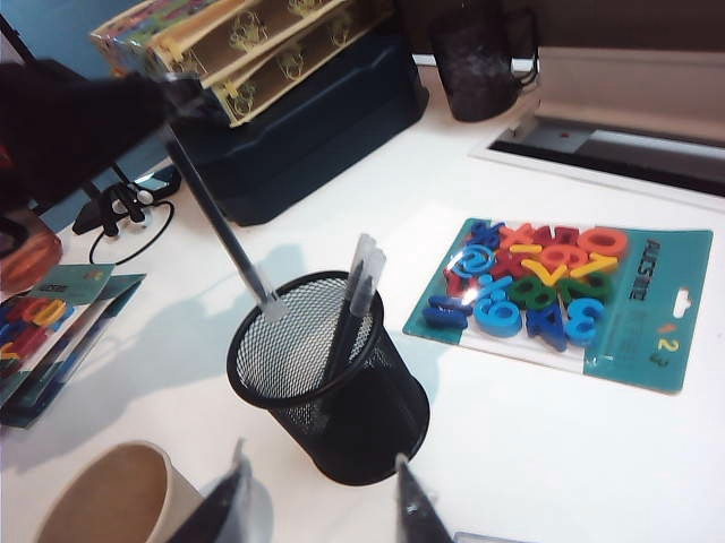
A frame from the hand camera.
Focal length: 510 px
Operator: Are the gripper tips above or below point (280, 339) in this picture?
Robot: below
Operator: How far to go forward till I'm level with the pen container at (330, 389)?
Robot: 11.5 cm
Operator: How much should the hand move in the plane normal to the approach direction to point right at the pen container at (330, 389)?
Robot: 1.2 cm left, 9.3 cm down
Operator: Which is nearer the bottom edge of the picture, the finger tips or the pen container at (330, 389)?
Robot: the finger tips
